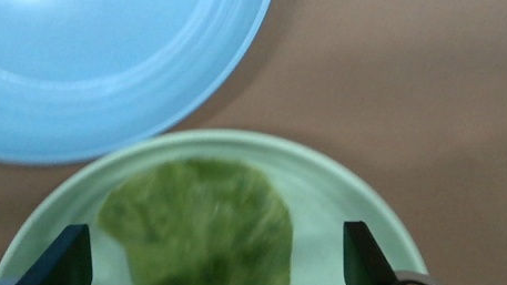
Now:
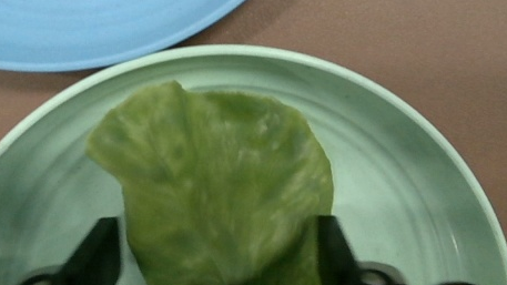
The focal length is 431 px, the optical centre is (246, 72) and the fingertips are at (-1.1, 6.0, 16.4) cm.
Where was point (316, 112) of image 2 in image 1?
[276, 170]
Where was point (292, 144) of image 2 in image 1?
[256, 198]
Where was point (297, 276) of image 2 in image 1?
out of view
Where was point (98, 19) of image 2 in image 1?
[100, 111]
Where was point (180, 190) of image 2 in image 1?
[167, 247]
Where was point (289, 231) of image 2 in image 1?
[257, 264]
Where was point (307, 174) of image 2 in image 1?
[269, 220]
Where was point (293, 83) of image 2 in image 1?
[256, 151]
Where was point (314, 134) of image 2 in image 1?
[274, 187]
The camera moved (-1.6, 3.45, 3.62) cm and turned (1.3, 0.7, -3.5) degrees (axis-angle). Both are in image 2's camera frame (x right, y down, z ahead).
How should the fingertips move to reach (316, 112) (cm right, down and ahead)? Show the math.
Match in image 1: (276, 170)
Lens distortion: small
Corrected for the turn = (276, 170) rotated by (-1.3, -0.7, 3.5) degrees = (265, 182)
Parallax in y = 182 - 112 = 70 px
Pixels from centre = 182 - 72 = 110 px
Depth = (focal length · move down - pixels from centre · move ahead) / parallax = (431 · 3.45 - 110 · 3.62) / 70 = (1486.95 - 398.2) / 70 = 1088.75 / 70 = 15.6 cm
Right of the camera = (x - centre x) · depth / focal length = (316 - 246) · 15.6 / 431 = 2.5 cm
Down from the camera = (y - centre y) · depth / focal length = (112 - 72) · 15.6 / 431 = 1.4 cm
Offset = (right, down, depth) - fingertips = (2.5, 1.4, 15.6) - (-1.1, 6.0, 16.4) = (3.6, -4.6, -0.8) cm
Between the fingers? no
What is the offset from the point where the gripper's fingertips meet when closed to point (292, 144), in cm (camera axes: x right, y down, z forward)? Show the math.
Match in image 1: (256, 198)
Lens distortion: small
Corrected for the turn = (256, 198) rotated by (-1.3, -0.7, 3.5) degrees = (243, 209)
Parallax in y = 209 - 144 = 65 px
Pixels from centre = 209 - 72 = 137 px
Depth = (focal length · move down - pixels from centre · move ahead) / parallax = (431 · 3.45 - 137 · 3.62) / 65 = (1486.95 - 495.94) / 65 = 991.01 / 65 = 15.2 cm
Right of the camera = (x - centre x) · depth / focal length = (292 - 246) · 15.2 / 431 = 1.6 cm
Down from the camera = (y - centre y) · depth / focal length = (144 - 72) · 15.2 / 431 = 2.5 cm
Offset = (right, down, depth) - fingertips = (1.6, 2.5, 15.2) - (-1.1, 6.0, 16.4) = (2.7, -3.5, -1.2) cm
Between the fingers? no
